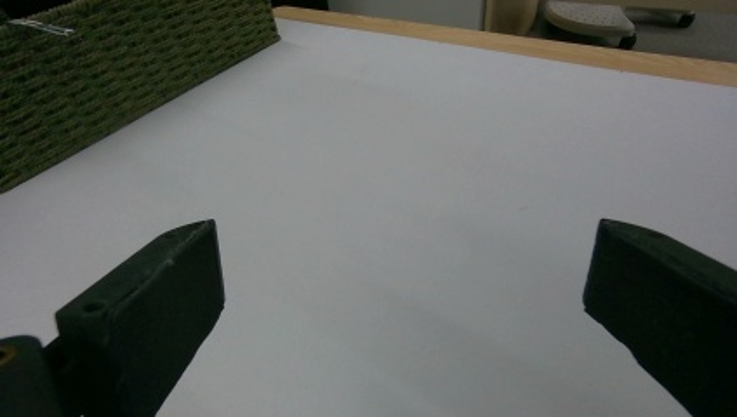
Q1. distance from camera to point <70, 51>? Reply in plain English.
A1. The distance between the lens and point <70, 51> is 35.6 centimetres.

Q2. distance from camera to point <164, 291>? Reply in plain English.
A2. The distance between the lens and point <164, 291> is 6.9 centimetres.

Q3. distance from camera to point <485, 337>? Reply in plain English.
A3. The distance between the lens and point <485, 337> is 19.8 centimetres.

